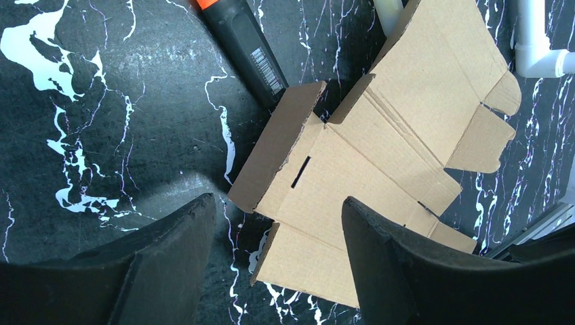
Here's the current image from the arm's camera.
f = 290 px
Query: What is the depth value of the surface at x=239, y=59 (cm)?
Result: 18.7 centimeters
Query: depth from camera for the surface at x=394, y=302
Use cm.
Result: 8.0 centimeters
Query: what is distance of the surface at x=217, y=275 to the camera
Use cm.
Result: 22.8 centimeters
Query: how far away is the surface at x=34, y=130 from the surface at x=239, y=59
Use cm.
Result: 11.9 centimeters
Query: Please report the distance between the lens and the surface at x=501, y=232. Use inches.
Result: 19.9 inches
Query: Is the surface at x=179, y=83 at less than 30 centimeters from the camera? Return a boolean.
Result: true
